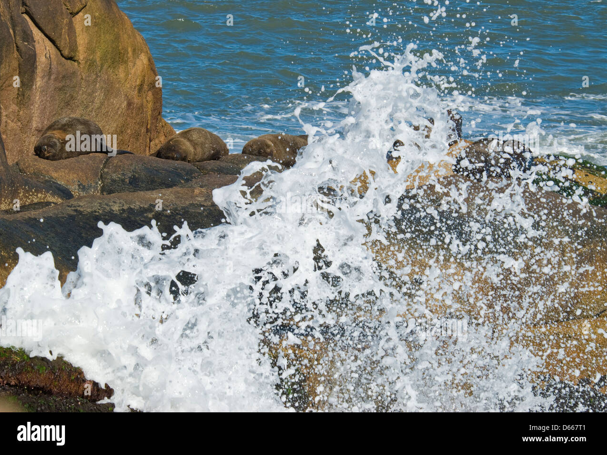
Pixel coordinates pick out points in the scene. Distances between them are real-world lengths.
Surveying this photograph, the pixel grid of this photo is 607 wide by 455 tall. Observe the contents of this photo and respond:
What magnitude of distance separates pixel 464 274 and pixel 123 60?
6.26 metres

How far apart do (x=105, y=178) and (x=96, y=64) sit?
2.90 meters

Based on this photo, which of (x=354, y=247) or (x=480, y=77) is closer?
(x=354, y=247)

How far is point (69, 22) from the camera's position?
27.2 feet

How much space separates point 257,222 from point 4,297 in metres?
1.75

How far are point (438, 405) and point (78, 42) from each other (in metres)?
6.52

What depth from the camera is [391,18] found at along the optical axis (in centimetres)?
2165

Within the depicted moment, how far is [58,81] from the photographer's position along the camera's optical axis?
8148 millimetres

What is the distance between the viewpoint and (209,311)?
14.4 feet

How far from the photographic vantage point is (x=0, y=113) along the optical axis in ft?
23.8

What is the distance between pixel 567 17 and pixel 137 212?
2074 centimetres

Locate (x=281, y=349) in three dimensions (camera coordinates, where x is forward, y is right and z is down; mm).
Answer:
(4293, -141, 782)

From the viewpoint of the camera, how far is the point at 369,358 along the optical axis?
440 centimetres

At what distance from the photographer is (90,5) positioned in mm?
8617

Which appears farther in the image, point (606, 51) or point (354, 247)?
point (606, 51)

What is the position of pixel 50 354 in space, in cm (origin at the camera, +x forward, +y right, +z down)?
(392, -148, 74)

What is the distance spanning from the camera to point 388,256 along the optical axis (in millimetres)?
4849

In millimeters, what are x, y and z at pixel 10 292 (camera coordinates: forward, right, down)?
(4112, -1801, 400)

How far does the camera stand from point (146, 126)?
10.1 m

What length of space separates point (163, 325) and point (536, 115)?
13781mm
